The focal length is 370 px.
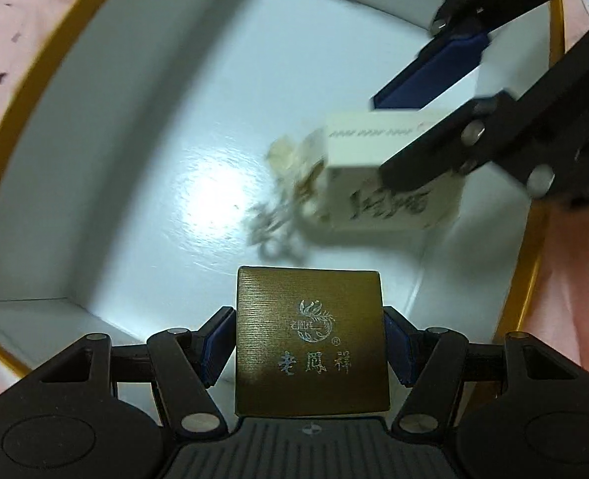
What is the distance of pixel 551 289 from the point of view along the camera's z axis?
7.60 inches

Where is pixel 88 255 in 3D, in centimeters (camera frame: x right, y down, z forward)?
(-13.3, 1.1, 21.5)

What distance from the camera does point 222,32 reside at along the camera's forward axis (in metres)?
0.240

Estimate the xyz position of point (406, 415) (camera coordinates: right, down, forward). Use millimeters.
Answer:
(21, 34, 64)

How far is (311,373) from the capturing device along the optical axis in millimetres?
122

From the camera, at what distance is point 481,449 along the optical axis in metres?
0.049

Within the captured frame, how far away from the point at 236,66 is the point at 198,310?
0.165 meters

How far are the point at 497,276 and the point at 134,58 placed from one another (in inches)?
8.83

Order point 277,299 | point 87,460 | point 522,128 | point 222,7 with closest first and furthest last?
point 87,460
point 522,128
point 277,299
point 222,7

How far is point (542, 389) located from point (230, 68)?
252mm

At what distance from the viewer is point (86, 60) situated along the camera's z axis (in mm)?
150

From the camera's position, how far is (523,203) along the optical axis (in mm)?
124

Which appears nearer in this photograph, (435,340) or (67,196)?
(435,340)

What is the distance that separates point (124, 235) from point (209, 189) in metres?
0.062

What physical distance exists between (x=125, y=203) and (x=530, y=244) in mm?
222

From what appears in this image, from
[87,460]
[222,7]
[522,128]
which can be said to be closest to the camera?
[87,460]

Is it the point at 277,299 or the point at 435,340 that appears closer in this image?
the point at 435,340

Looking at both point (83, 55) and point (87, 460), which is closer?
point (87, 460)

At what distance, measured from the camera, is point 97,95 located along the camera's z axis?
6.86 inches

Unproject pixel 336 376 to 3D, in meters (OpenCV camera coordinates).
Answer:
(0.014, 0.047, 0.122)

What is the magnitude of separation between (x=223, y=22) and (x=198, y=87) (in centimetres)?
6.0

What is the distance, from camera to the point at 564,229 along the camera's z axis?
191 millimetres

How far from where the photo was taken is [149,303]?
8.46 inches
